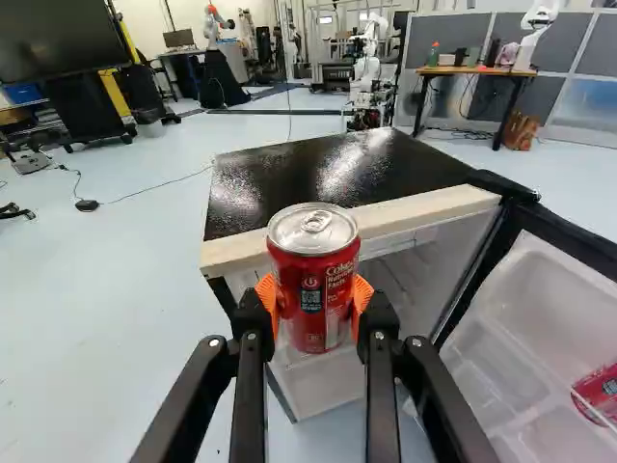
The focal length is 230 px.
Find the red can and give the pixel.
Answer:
[313,281]

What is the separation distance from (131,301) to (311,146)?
1272mm

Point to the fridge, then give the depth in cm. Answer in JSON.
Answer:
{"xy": [333, 175], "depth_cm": 43.2}

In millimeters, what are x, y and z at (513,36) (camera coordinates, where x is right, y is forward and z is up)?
(2057, 2346, 2169)

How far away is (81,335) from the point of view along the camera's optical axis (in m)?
1.048

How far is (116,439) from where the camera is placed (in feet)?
2.437

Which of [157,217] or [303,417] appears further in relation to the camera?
[157,217]

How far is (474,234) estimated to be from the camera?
15.79 inches

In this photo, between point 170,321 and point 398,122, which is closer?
point 170,321

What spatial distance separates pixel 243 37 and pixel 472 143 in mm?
7082

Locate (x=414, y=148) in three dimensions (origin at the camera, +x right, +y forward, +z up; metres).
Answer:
(0.208, 0.504, 0.203)

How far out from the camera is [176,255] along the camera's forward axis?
56.92 inches

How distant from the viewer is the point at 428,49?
8.893 feet

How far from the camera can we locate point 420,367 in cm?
11.0

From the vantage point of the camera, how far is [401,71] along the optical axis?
2.978 m

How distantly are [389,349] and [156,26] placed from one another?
766.8 centimetres

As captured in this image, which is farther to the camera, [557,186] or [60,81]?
[60,81]

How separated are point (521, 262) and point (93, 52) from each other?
13.390 ft

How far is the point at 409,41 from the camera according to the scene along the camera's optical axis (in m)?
2.735
